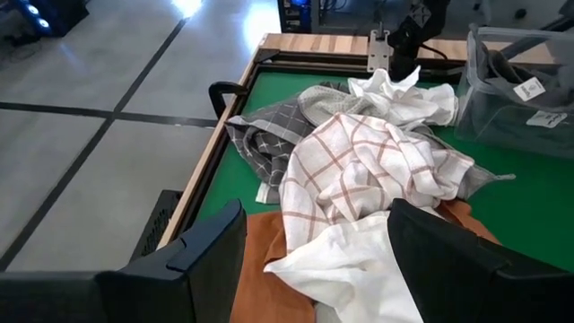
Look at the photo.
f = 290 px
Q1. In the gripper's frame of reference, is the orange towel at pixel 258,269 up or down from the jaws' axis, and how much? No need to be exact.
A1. down 24 cm

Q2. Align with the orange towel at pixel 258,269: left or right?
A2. left

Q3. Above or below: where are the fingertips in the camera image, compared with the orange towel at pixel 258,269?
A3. above

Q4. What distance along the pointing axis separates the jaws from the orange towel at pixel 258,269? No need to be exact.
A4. 26 cm

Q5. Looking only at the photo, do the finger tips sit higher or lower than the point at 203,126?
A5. lower

